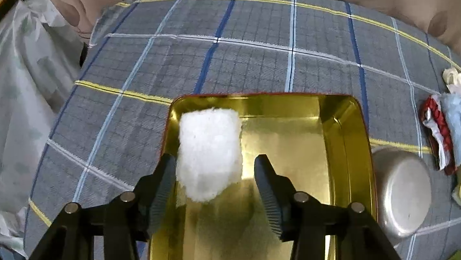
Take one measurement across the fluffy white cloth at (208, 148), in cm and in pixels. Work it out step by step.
Real size ≈ 7.5 cm
Endpoints: (207, 108), (210, 201)
Apparent size = √((210 − 207)² + (201 − 108)²) = 93 px
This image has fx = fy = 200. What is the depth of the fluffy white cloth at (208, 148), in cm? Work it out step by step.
Distance from the camera = focal length × real size / apparent size = 200 × 7.5 / 93 = 16.1 cm
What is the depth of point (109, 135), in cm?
21.9
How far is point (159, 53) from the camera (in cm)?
27.1
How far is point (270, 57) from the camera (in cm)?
23.9
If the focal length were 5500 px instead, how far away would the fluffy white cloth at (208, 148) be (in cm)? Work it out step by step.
Distance from the camera = focal length × real size / apparent size = 5500 × 7.5 / 93 = 443.5 cm
